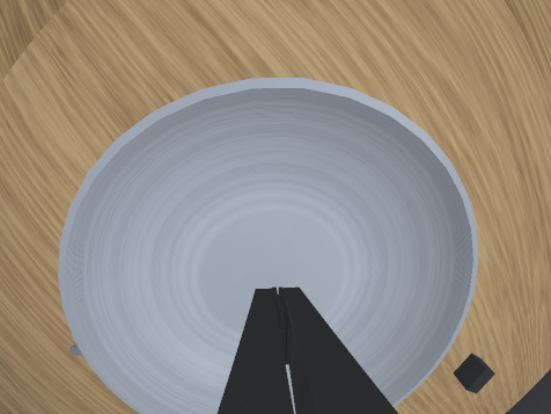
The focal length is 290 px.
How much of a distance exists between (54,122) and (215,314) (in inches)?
4.89

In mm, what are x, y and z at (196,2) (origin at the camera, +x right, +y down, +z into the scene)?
(-33, -89, 104)

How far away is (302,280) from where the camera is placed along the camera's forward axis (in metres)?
0.136

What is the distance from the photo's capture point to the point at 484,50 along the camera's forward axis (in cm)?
12.0

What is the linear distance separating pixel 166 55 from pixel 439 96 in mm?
131

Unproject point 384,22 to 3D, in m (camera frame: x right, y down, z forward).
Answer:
(0.053, -0.085, 0.114)

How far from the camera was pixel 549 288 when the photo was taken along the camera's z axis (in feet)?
0.564

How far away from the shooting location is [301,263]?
5.27 inches

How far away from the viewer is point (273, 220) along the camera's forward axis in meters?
0.128

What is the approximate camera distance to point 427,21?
11.5cm

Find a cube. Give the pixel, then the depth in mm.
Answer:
(474,373), 160 mm

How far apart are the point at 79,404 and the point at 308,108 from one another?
9.96 inches

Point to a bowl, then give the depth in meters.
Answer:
(264,222), 0.127 meters

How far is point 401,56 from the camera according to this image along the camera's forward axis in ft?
0.388

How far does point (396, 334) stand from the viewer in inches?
5.17

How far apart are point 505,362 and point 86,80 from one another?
1.213ft
